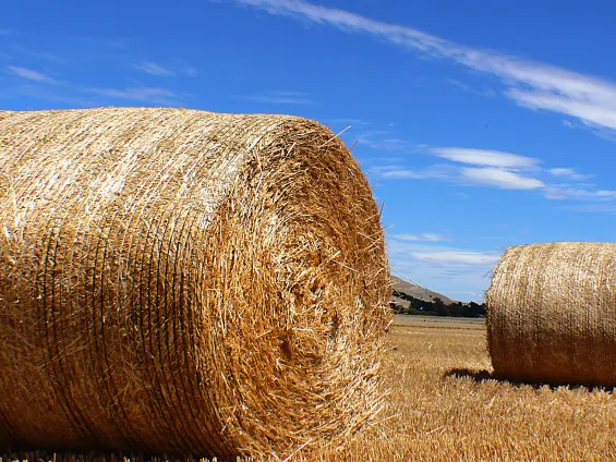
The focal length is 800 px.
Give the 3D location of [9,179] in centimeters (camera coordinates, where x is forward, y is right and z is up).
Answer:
(519, -194, 34)

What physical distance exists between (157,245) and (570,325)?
6380 millimetres

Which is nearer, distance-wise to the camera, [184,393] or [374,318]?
[184,393]

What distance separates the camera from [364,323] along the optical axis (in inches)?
274

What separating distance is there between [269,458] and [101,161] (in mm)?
2210

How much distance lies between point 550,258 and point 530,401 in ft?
8.38

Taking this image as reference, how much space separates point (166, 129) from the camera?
210 inches

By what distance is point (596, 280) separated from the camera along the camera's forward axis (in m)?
9.44

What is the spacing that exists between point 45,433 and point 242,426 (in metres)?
1.28

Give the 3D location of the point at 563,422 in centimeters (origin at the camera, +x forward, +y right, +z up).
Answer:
(666, 214, -160)

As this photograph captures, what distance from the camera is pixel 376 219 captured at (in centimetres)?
698

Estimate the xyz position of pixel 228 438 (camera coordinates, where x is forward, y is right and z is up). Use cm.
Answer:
(480, -48, -125)

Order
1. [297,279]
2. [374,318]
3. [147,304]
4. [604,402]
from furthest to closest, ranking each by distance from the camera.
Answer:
[604,402] → [374,318] → [297,279] → [147,304]

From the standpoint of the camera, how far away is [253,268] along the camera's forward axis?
510 centimetres

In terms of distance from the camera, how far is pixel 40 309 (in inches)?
186

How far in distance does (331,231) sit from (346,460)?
1877 mm

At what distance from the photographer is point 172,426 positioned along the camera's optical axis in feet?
15.5

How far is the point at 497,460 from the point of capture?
5.03 m

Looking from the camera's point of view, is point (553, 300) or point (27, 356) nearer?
point (27, 356)

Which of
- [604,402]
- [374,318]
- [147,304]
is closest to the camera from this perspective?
[147,304]

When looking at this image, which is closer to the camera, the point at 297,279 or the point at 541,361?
the point at 297,279

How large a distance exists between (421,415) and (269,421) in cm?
189

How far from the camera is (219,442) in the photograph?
4790 millimetres
